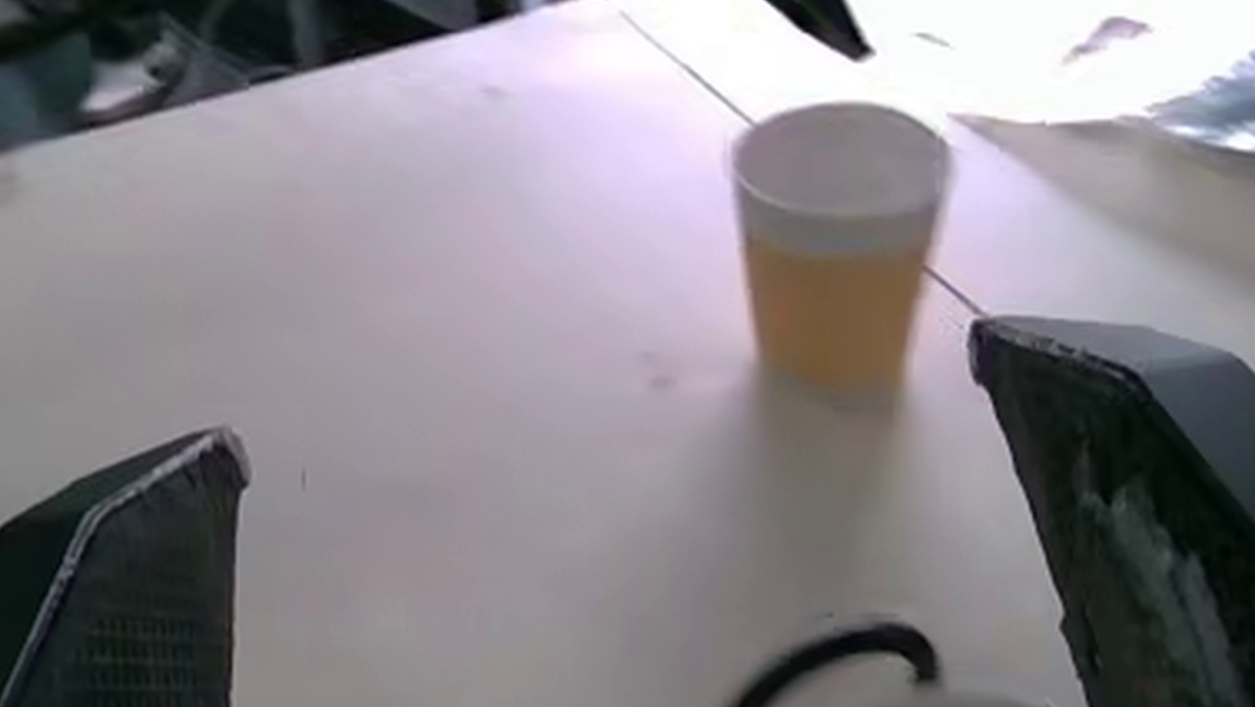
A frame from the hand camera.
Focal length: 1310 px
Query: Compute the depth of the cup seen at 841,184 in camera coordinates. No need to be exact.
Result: 44 cm
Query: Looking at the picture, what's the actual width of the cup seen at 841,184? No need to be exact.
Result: 6 cm
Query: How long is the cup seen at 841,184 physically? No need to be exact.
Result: 10 cm
